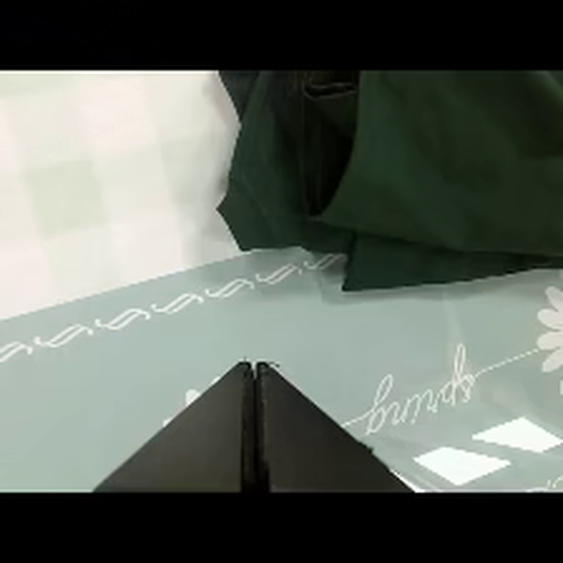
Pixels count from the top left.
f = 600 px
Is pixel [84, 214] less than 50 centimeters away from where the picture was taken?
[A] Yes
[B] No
A

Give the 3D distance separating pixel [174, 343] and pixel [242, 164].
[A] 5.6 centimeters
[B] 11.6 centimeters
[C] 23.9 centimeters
B

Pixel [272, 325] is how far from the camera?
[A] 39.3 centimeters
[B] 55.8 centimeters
A

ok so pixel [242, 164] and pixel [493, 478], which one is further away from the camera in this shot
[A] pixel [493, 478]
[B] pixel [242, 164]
A

